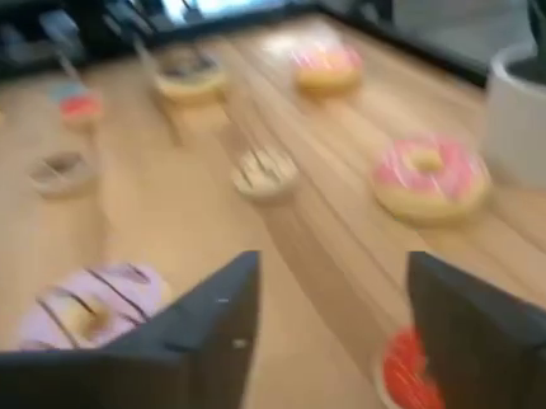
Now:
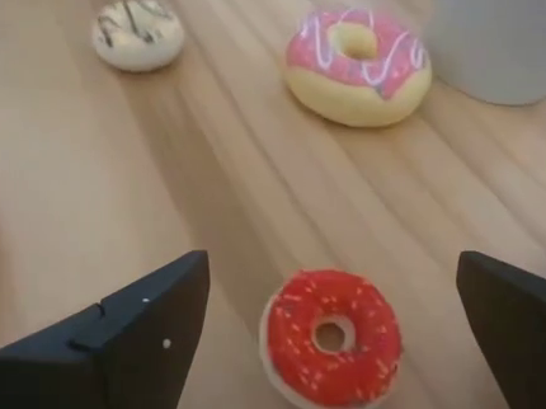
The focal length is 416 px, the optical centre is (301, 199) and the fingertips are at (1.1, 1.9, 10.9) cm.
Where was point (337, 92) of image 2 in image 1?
[414, 199]
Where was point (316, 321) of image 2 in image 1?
[415, 362]
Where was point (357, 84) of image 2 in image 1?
[429, 192]
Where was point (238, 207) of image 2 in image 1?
[348, 287]
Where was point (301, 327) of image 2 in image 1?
[406, 365]
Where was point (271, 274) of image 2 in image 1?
[378, 333]
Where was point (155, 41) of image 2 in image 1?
[278, 176]
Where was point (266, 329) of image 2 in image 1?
[382, 371]
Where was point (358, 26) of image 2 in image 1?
[425, 149]
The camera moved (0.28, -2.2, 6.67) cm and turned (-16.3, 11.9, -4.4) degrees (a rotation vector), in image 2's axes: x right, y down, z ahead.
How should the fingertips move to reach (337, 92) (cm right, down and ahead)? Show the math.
Same point in image 1: (414, 199)
Lens distortion: small
With the camera's turn undone = (414, 199) rotated by (16.3, -11.9, 4.4) degrees = (331, 85)
Shift in y = 85 − 92 = -7 px, too small to triangulate
Estimated depth ≈ 20.4 cm
Right of the camera = (x − centre x) × depth / focal length = (337 − 301) × 20.4 / 416 = 1.8 cm
Down from the camera = (y − centre y) × depth / focal length = (92 − 199) × 20.4 / 416 = -5.2 cm
From the fingertips = (right, down, depth) − fingertips = (1.8, -5.2, 20.4) − (1.1, 1.9, 10.9) = (0.7, -7.1, 9.5) cm
Between the fingers? no
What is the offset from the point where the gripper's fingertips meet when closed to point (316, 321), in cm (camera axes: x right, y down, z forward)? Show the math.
Same point in image 1: (415, 362)
Lens distortion: small
With the camera's turn undone = (415, 362) rotated by (16.3, -11.9, 4.4) degrees = (314, 237)
Shift in y = 237 − 321 = -84 px
Pixels from centre = 237 − 199 = 38 px
Depth = (focal length × move down − pixels from centre × move ahead) / shift = (416 × (-2.2) − 38 × 6.67) / (-84) = (-915.2 − 253.46) / (-84) = -1168.66 / (-84) = 13.9 cm
Right of the camera = (x − centre x) × depth / focal length = (316 − 301) × 13.9 / 416 = 0.5 cm
Down from the camera = (y − centre y) × depth / focal length = (321 − 199) × 13.9 / 416 = 4.1 cm
From the fingertips = (right, down, depth) − fingertips = (0.5, 4.1, 13.9) − (1.1, 1.9, 10.9) = (-0.6, 2.2, 3.0) cm
Between the fingers? no
